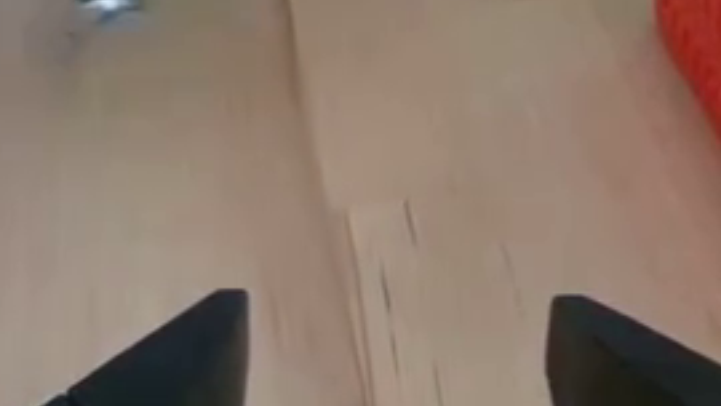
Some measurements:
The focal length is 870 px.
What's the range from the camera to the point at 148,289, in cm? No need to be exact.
22 centimeters
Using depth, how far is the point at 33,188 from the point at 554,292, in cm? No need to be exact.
14 centimeters
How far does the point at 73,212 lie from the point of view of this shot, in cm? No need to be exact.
23 centimeters
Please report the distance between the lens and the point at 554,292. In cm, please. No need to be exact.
22 centimeters
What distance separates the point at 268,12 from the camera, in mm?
272 millimeters
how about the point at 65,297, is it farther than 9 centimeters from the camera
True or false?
True
